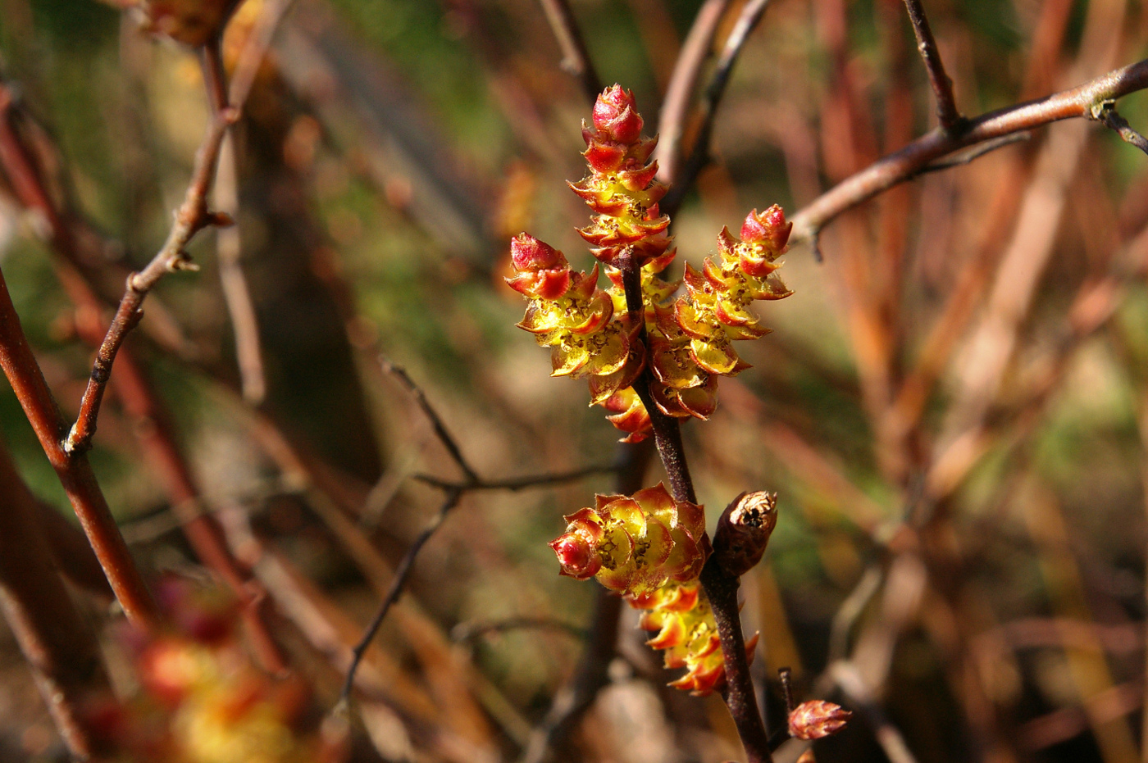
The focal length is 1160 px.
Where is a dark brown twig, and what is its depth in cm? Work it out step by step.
Position in the image: (164, 257)
Endpoints: (71, 453), (216, 40)
Size in the image = √((216 - 71)² + (453 - 40)²) = 438 px
Physical size ≈ 3.2 cm
Distance from the camera = focal length · physical size / size in the image = 1160 · 3.2 / 438 = 8.5 cm
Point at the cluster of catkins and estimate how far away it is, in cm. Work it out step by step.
Position in the image: (626, 351)
Endpoints: (630, 94), (681, 686)
Size in the image = √((681 - 630)² + (686 - 94)²) = 594 px
Physical size ≈ 4.1 cm
Distance from the camera = focal length · physical size / size in the image = 1160 · 4.1 / 594 = 8.0 cm
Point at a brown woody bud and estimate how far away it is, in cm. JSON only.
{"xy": [745, 531], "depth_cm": 8.4}
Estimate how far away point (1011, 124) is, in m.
0.10
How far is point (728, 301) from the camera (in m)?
0.08
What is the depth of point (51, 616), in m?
0.10
